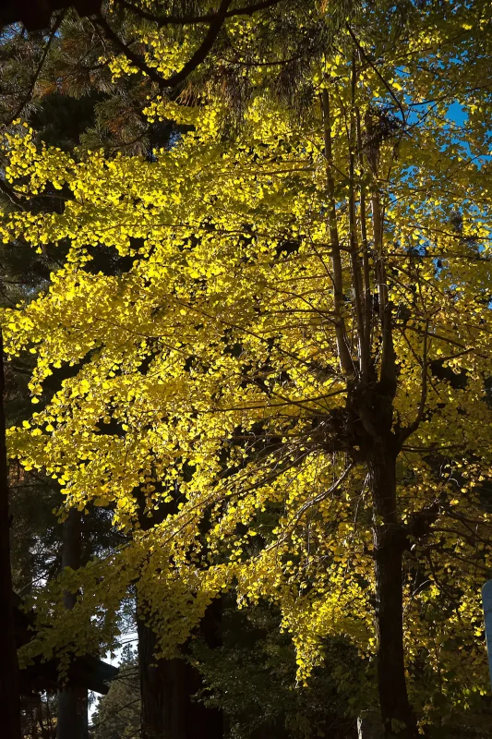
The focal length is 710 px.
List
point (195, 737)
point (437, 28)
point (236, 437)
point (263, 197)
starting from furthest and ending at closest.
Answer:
point (195, 737) > point (236, 437) > point (263, 197) > point (437, 28)

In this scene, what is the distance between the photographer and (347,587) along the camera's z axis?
6973mm

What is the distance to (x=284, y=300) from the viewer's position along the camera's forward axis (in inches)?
235

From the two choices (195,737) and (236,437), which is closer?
(236,437)

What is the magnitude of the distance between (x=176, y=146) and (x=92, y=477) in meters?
2.71

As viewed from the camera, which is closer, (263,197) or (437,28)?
(437,28)

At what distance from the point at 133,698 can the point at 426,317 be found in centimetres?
3162

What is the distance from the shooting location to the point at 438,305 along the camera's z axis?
5965 millimetres

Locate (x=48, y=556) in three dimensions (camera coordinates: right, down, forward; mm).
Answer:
(-4109, 3888, 14828)

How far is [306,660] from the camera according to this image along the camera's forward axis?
6.52m

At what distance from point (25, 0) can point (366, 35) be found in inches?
118

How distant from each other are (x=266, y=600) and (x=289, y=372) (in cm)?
493

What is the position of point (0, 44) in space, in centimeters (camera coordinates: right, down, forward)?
(-199, -263, 578)

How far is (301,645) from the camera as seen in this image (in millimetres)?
6488

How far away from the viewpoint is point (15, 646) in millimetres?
2668

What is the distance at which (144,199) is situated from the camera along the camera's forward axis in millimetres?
5293

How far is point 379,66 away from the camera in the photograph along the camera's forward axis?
540 cm

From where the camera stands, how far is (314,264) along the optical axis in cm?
653

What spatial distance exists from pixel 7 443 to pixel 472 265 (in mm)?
3877

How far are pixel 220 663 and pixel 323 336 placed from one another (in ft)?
16.4

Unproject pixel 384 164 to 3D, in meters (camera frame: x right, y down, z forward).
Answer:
(1.09, -1.62, 5.63)

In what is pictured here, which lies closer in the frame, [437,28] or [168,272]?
[437,28]

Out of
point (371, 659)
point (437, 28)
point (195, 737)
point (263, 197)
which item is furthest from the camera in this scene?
point (195, 737)
